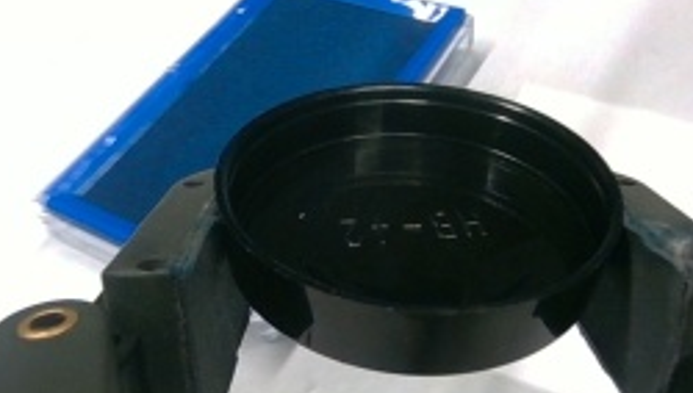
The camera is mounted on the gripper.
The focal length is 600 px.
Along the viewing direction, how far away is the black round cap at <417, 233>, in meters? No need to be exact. Close to 0.08 meters.
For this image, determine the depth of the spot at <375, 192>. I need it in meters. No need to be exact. The spot at <375, 192> sits about 0.09 meters away.
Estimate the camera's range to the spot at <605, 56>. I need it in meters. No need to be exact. Close to 0.22 meters.
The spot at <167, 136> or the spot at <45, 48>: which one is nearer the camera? The spot at <167, 136>.
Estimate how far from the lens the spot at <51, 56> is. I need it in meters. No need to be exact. Roughly 0.27 meters from the viewpoint.
